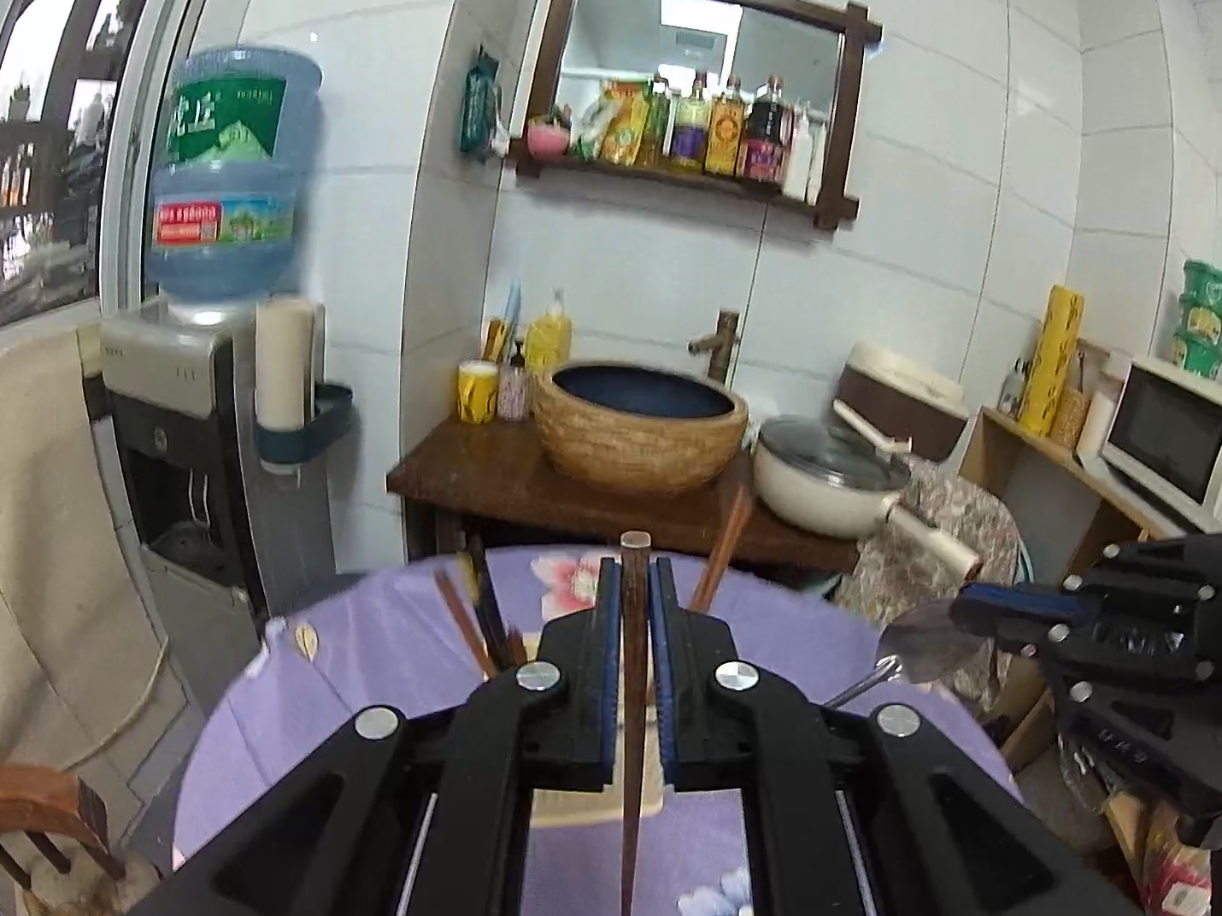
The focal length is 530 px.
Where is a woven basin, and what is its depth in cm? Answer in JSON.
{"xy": [620, 426], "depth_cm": 78.0}
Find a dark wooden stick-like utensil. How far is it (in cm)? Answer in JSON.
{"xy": [734, 526], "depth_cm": 34.5}
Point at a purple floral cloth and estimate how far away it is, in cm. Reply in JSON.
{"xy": [387, 642], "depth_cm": 45.8}
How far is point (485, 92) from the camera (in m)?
0.738
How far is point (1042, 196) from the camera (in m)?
0.956
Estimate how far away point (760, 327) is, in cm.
114.7
